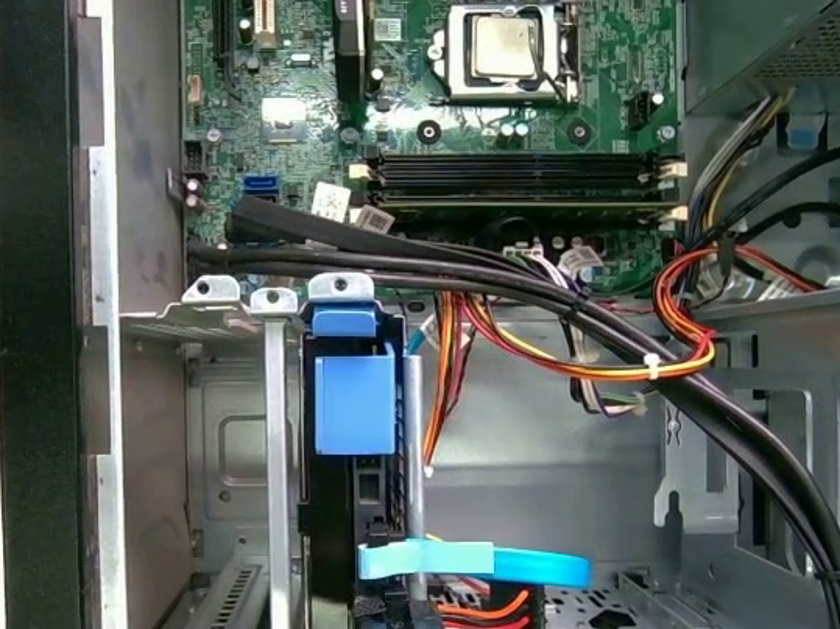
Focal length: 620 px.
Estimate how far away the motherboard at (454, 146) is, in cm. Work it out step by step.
Real span ≈ 24.5 cm
Opposite edges: (184, 146), (678, 146)
Span in pixels = 678 - 184 = 494 px
Distance = focal length × real span / span in pixels = 620 × 24.5 / 494 = 30.7 cm
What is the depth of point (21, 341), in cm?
14.6
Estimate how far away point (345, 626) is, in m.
0.165
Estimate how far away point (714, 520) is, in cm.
26.7
